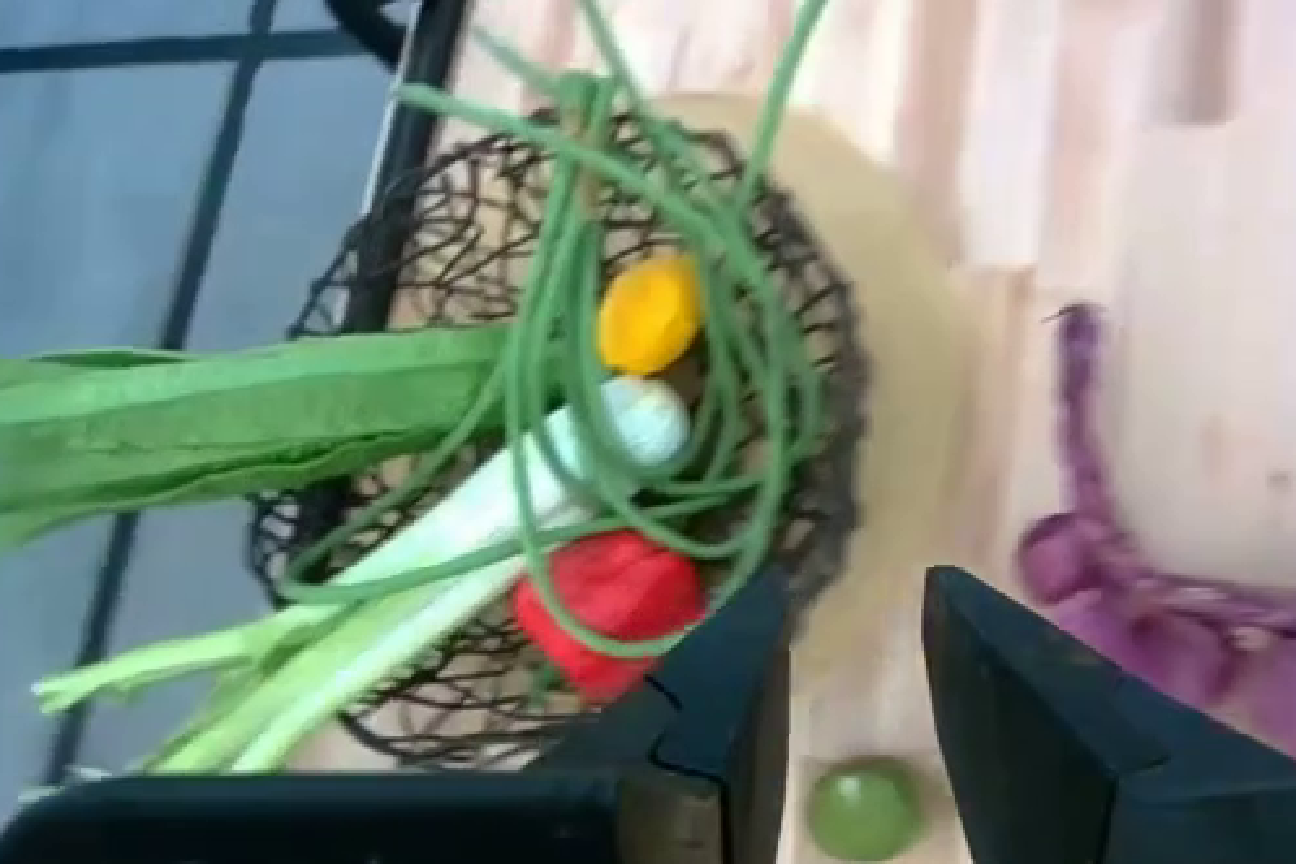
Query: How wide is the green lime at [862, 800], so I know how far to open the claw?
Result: 5.1 centimeters
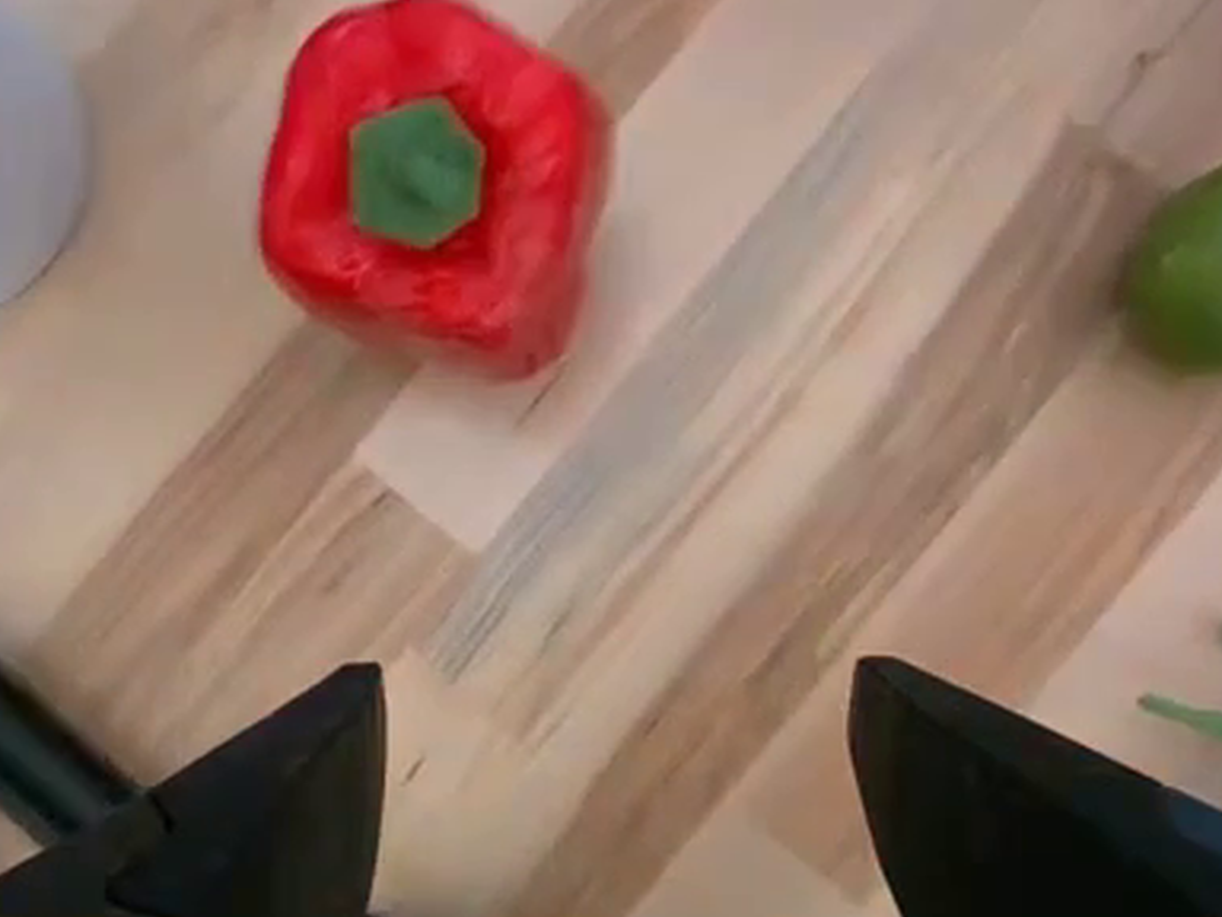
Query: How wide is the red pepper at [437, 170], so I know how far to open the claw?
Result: 6.6 centimeters
